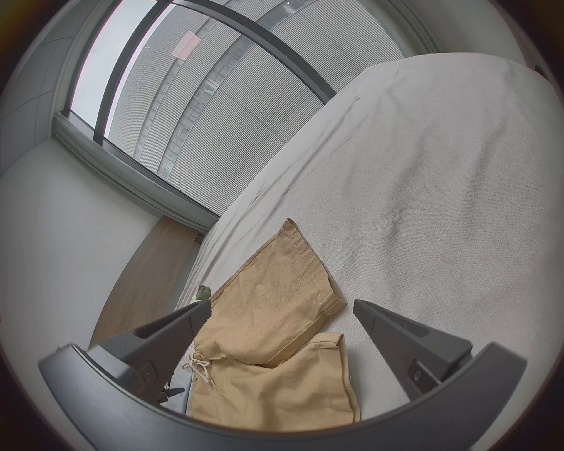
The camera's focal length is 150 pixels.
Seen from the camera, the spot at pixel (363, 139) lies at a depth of 0.29 m.
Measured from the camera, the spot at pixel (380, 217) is 0.18 m away.
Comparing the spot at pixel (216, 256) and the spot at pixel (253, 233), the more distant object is the spot at pixel (216, 256).
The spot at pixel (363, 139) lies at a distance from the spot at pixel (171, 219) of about 1.59 m.
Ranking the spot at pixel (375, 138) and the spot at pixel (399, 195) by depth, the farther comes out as the spot at pixel (375, 138).
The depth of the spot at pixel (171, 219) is 1.28 m.
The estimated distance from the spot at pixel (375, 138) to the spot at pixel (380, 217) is 0.20 m.
